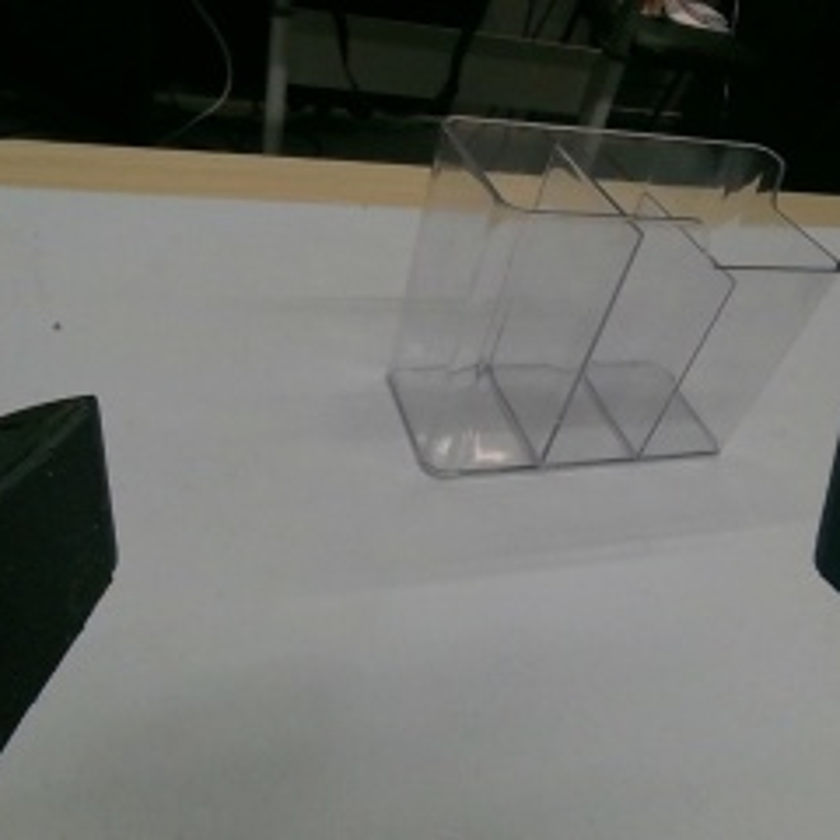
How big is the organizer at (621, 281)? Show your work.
True span ≈ 13.5 cm
Edge pixels: (407, 291), (798, 329)
Span in pixels = √((798 - 407)² + (329 - 291)²) = 393 px
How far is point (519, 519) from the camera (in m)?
0.255
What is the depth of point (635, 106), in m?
2.282
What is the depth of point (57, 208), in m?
0.342
